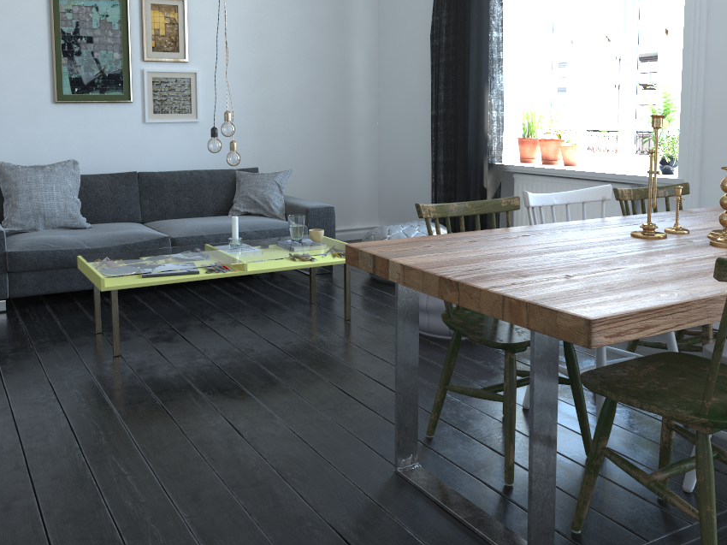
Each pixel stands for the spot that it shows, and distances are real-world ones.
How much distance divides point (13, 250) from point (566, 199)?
3.09m

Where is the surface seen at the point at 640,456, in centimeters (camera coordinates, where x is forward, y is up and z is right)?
(260, -60, 91)

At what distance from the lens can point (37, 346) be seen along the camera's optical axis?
12.1ft

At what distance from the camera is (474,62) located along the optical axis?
5207mm

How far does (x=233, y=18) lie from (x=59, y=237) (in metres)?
2.36

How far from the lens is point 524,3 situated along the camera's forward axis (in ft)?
17.5

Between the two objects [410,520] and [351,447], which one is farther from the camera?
[351,447]

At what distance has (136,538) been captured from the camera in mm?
2091

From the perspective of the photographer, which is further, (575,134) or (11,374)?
(575,134)

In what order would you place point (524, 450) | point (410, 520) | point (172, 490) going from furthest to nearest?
1. point (524, 450)
2. point (172, 490)
3. point (410, 520)

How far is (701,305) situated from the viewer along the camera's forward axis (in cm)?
172

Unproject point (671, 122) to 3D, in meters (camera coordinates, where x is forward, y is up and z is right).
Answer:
(4.45, 0.89, 1.82)

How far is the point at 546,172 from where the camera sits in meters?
4.92

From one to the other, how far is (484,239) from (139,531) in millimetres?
1344

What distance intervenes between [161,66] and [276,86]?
0.98 m

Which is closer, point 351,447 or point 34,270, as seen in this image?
point 351,447

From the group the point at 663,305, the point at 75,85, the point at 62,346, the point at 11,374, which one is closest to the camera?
the point at 663,305

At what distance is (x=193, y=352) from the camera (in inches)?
142

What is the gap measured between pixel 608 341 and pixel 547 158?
379cm

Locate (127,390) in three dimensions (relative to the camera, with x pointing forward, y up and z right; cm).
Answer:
(314, -48, -97)

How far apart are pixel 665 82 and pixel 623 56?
14.5 inches

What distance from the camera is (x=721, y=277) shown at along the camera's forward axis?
5.33 ft

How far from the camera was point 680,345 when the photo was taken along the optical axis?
2.98 metres
